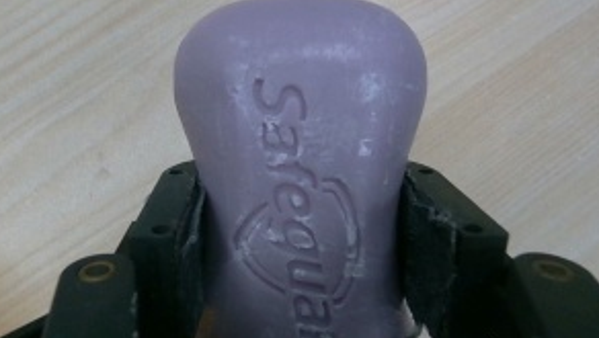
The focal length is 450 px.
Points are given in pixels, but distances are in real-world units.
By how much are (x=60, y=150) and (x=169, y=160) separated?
0.138 ft

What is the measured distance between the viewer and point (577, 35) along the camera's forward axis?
20.4cm

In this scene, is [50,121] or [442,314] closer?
[442,314]

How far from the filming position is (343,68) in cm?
7.8

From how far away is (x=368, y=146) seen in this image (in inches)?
3.17

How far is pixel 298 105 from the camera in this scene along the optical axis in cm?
7.8

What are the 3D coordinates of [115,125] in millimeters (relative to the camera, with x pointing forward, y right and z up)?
(169, -72, 17)

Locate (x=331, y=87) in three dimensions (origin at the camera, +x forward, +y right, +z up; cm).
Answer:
(7.8, 0.5, 1.4)

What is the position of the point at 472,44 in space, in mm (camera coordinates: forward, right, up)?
(196, 74, 54)

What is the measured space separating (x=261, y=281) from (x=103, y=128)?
0.12 metres

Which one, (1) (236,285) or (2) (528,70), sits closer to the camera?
(1) (236,285)

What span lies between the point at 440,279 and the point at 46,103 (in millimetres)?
158

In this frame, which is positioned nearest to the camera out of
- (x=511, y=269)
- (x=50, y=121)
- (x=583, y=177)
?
(x=511, y=269)

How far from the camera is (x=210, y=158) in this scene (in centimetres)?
8.3

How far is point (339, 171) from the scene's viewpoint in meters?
0.08

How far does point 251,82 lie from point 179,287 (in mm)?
36

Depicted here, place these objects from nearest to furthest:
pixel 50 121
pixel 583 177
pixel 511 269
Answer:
1. pixel 511 269
2. pixel 50 121
3. pixel 583 177

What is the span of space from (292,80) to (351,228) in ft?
0.09

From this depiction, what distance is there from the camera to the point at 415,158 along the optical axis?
185mm

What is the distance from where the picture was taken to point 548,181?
0.19 metres

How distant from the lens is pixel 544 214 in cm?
19.0

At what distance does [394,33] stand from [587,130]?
157mm
